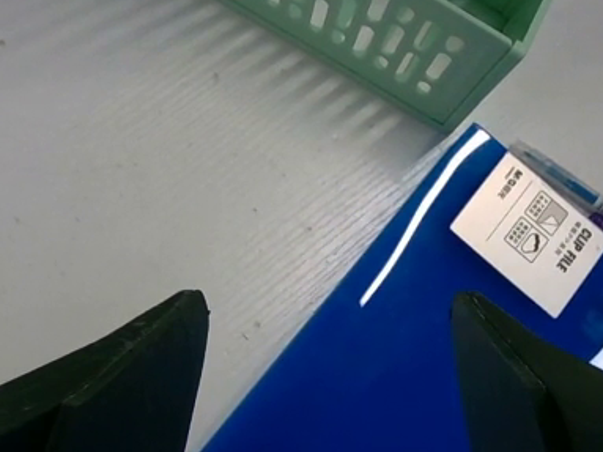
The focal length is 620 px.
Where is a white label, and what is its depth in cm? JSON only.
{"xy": [515, 221], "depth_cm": 30.3}
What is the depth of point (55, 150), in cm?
28.2
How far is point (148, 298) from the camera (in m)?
0.276
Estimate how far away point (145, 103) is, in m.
0.295
